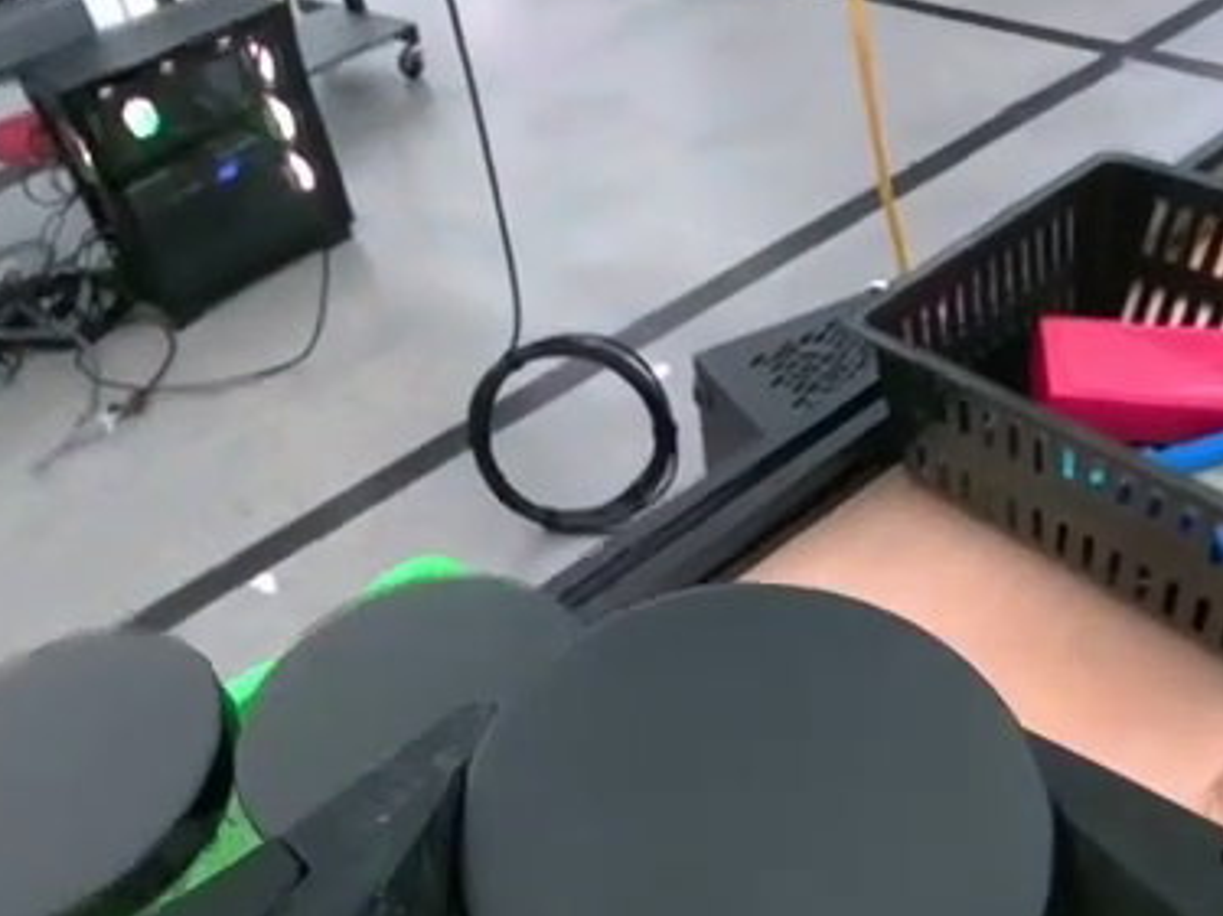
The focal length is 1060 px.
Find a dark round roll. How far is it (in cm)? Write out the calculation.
Pixel: (751, 787)
Edges: (461, 857), (1051, 857)
Apparent size = 1051 - 461 = 590 px
True size ≈ 4.2 cm
Distance from the camera = focal length * true size / apparent size = 1060 * 4.2 / 590 = 7.5 cm
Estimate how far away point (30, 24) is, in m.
2.008
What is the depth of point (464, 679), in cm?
12.7
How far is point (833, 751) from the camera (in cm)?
8.0
